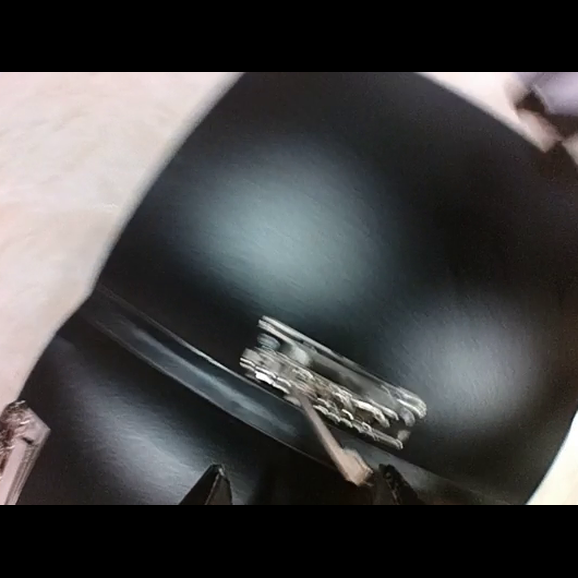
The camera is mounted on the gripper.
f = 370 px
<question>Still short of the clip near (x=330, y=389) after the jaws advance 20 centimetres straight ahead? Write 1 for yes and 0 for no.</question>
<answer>0</answer>
